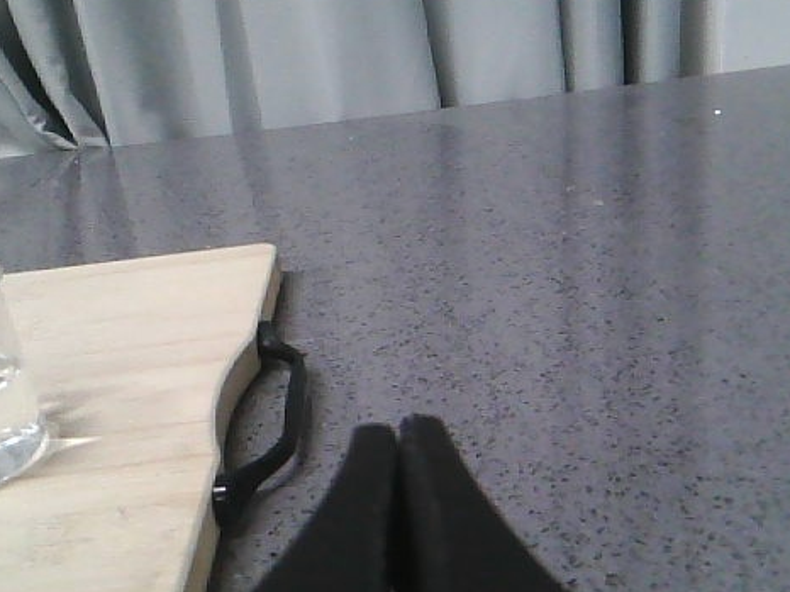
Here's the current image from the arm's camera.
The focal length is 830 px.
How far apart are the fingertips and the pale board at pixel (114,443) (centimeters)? I estimate 18.2 cm.
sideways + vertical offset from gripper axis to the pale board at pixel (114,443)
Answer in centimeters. Move 9.3 cm left and 8.1 cm down.
